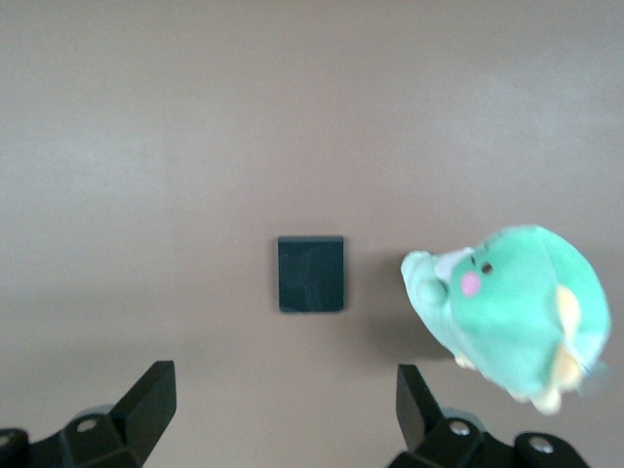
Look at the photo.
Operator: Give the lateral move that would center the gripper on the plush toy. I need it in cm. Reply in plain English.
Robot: Approximately 14.8 centimeters right.
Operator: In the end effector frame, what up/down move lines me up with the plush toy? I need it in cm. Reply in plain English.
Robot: 0.2 centimeters up relative to the gripper axis.
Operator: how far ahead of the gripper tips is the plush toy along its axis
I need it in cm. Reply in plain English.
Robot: Roughly 9.1 centimeters.
